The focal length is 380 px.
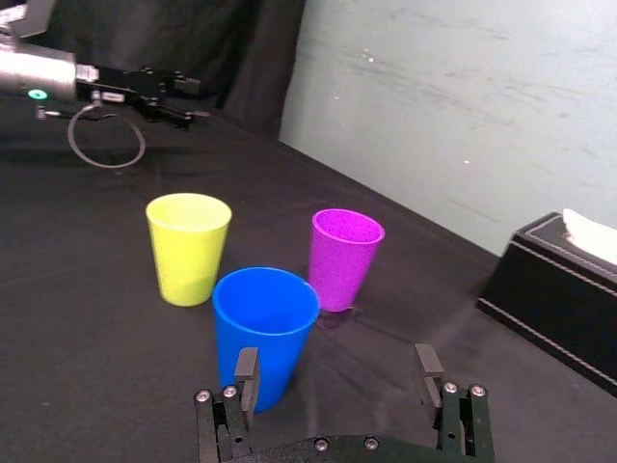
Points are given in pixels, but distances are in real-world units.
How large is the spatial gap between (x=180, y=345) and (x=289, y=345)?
4.37 inches

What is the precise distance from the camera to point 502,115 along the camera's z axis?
0.718 m

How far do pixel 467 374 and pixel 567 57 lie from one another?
596 millimetres

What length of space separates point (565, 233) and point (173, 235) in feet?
1.239

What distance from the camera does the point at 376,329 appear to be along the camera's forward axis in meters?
0.349

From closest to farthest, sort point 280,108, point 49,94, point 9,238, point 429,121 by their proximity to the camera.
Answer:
point 9,238, point 49,94, point 429,121, point 280,108

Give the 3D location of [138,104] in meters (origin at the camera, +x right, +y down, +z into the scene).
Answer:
(-0.210, -0.161, 0.456)

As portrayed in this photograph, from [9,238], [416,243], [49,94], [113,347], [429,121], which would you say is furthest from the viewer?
[429,121]

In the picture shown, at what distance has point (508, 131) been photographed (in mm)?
717

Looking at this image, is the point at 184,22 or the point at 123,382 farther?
the point at 184,22

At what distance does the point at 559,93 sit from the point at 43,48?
75.5cm

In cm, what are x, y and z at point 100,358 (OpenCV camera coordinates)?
(-14.9, 8.5, 26.5)

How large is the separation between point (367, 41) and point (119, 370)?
2.929 feet

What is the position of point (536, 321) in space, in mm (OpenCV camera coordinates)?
(218, 82, 367)

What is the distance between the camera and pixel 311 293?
0.252m

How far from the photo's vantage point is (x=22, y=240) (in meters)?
0.359

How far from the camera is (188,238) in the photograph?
0.916 feet

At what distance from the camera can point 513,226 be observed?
2.441 feet

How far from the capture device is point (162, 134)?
0.692m

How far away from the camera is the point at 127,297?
32.2 cm

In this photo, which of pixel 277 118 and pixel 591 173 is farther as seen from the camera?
pixel 277 118

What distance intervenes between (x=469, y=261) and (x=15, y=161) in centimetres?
60.9

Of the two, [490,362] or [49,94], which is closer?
[490,362]
